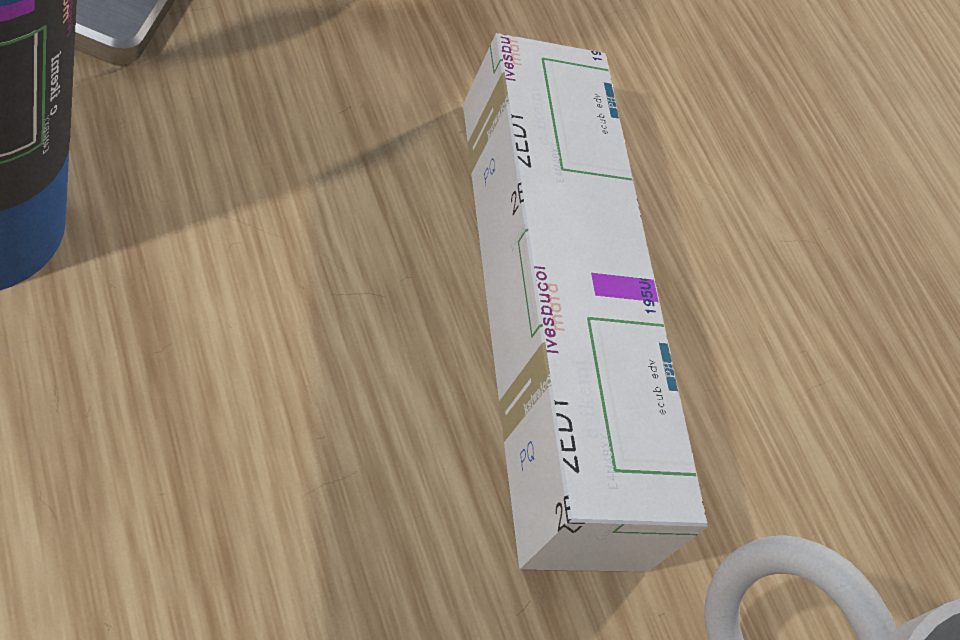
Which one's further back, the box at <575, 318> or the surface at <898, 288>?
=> the surface at <898, 288>
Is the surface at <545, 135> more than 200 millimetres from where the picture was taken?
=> yes
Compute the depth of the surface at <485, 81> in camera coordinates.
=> 416 millimetres
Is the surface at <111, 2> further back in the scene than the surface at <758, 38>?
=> no
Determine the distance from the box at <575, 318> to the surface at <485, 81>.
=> 115 millimetres
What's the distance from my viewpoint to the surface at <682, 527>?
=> 324 millimetres
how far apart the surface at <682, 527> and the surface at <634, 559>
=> 27 millimetres
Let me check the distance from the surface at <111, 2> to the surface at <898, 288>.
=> 333 millimetres
